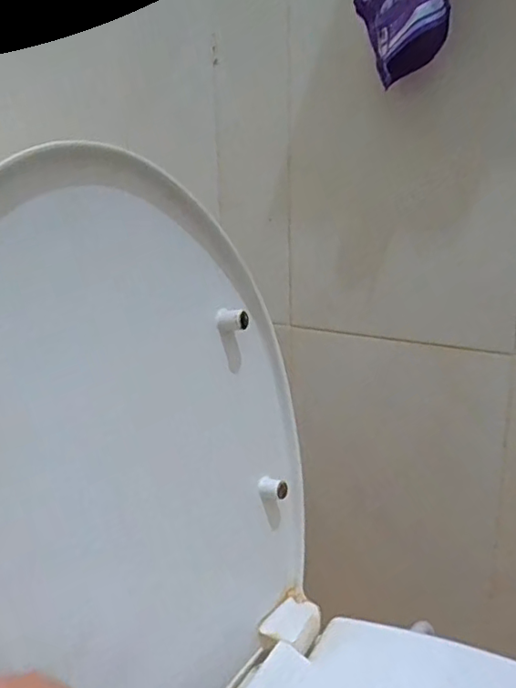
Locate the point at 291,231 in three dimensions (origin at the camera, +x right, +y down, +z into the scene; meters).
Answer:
(0.045, -0.153, 0.754)

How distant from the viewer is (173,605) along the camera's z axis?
41.3 centimetres

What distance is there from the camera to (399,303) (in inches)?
27.69

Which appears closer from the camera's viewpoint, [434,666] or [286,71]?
[434,666]

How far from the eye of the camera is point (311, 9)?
65.5 centimetres

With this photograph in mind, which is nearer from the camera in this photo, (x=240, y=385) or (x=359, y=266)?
(x=240, y=385)

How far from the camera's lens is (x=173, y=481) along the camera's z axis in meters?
0.425

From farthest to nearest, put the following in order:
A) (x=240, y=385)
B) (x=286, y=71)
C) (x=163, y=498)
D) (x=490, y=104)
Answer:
(x=286, y=71) → (x=490, y=104) → (x=240, y=385) → (x=163, y=498)

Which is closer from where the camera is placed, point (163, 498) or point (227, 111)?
point (163, 498)

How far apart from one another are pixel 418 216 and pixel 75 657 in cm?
56.1

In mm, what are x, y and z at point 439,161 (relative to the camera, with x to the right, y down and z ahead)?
(218, -219, 662)

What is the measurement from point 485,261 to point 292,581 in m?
0.398

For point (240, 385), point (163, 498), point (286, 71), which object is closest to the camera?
point (163, 498)

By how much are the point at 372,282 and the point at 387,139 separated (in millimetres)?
179

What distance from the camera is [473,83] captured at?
634mm

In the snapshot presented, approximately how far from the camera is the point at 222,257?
433 millimetres

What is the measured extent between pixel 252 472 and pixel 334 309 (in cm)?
34.0

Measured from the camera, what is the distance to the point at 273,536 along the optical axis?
0.497 meters

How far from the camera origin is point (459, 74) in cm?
64.4

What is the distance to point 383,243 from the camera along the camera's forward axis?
2.263 ft

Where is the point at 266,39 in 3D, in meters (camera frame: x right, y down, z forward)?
(0.011, -0.384, 0.691)

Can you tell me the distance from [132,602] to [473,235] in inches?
20.13

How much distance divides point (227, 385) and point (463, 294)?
1.121ft
